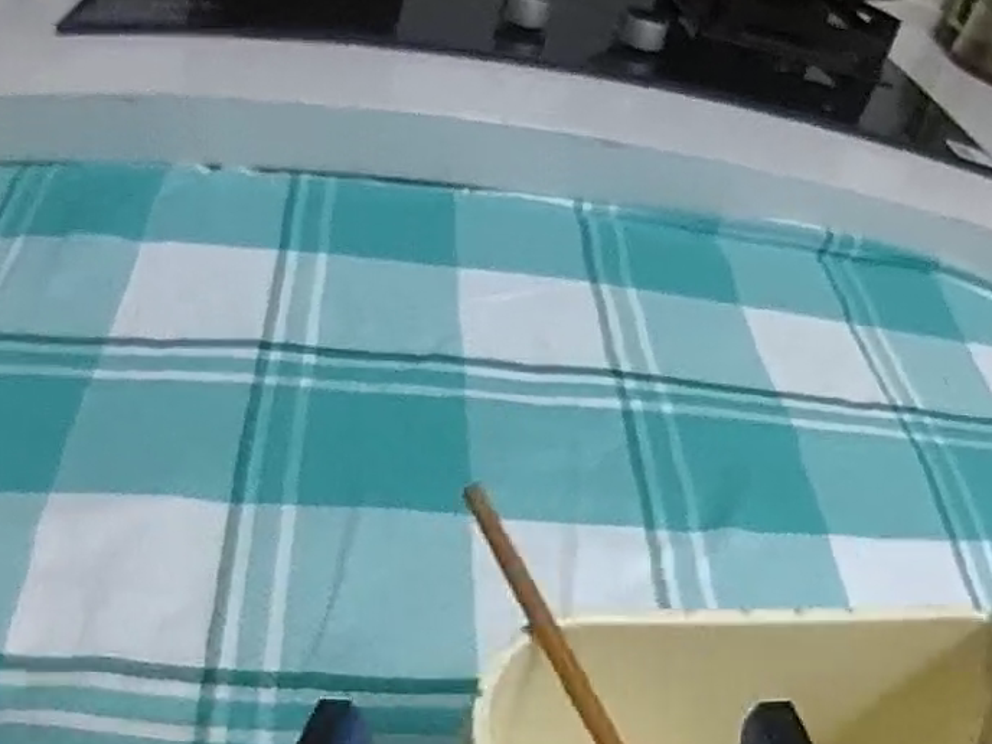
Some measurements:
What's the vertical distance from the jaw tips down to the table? Approx. 15.9 centimeters.
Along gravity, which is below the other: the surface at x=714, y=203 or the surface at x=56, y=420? The surface at x=56, y=420.
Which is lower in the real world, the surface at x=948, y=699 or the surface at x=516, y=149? The surface at x=516, y=149.
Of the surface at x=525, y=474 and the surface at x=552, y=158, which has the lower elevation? The surface at x=525, y=474.
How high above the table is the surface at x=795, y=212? Approx. 2.6 centimeters.
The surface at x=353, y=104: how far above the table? Approx. 5.1 centimeters.
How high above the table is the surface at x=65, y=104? Approx. 4.4 centimeters.
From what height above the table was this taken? Approx. 27.7 centimeters.
